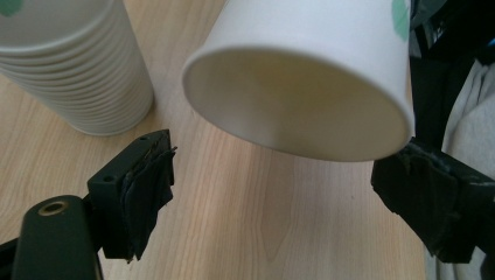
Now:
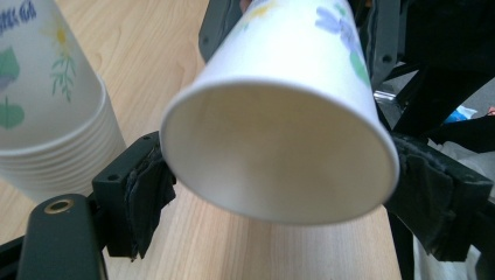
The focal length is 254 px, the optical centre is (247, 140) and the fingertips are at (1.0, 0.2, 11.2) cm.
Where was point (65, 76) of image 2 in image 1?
out of view
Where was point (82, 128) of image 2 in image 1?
[91, 26]
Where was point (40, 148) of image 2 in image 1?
[46, 47]
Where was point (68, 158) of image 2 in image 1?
[79, 62]
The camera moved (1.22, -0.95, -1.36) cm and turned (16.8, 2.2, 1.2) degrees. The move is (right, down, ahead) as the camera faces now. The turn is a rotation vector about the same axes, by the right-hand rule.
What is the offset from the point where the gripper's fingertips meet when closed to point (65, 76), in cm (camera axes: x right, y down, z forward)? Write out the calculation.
Match in image 1: out of view, so can't triangulate
Depth by eye ≈ 11.7 cm
Right of the camera = (x - centre x) × depth / focal length = (65 - 247) × 11.7 / 254 = -8.4 cm
Down from the camera = (y - centre y) × depth / focal length = (76 - 140) × 11.7 / 254 = -2.9 cm
From the fingertips = (right, down, depth) - fingertips = (-8.4, -2.9, 11.7) - (1.0, 0.2, 11.2) = (-9.4, -3.1, 0.5) cm
If I closed now, would that point be between the fingertips? no
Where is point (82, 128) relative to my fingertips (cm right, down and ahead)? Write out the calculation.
Match in image 1: (91, 26)
Lens distortion: small, but the point shifts too little to triangulate reliably
Depth by eye ≈ 13.5 cm
Right of the camera = (x - centre x) × depth / focal length = (82 - 247) × 13.5 / 254 = -8.8 cm
Down from the camera = (y - centre y) × depth / focal length = (128 - 140) × 13.5 / 254 = -0.6 cm
From the fingertips = (right, down, depth) - fingertips = (-8.8, -0.6, 13.5) - (1.0, 0.2, 11.2) = (-9.8, -0.8, 2.3) cm
If I closed now, would that point be between the fingertips? no
